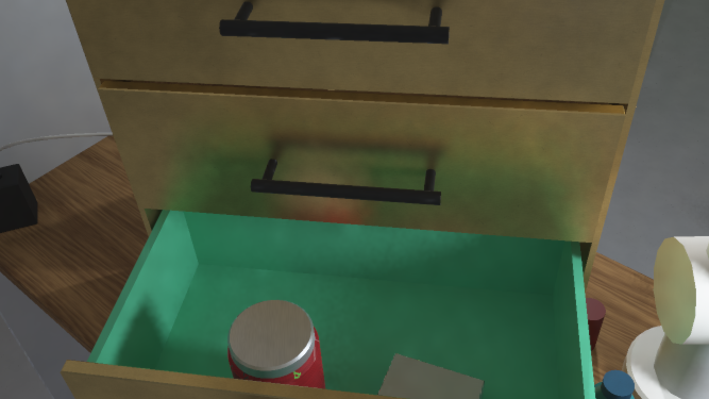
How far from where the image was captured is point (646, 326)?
0.895 meters

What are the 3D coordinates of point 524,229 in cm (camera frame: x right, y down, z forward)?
(14.4, 2.5, 60.7)

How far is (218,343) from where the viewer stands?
28.36 inches

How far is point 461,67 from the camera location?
1.667 ft

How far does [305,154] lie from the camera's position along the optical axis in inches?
23.11

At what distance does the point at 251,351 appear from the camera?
0.585 m

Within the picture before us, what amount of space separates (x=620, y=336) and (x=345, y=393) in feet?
1.627

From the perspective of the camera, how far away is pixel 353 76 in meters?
0.527

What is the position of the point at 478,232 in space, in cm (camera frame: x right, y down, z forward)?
(10.7, 2.8, 61.7)

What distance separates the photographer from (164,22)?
521 millimetres

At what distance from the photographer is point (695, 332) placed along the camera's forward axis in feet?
2.192

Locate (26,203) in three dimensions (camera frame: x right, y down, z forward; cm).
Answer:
(-48.8, 0.6, 105.1)

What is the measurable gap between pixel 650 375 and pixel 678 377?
0.043 metres

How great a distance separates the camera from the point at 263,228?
2.441 ft
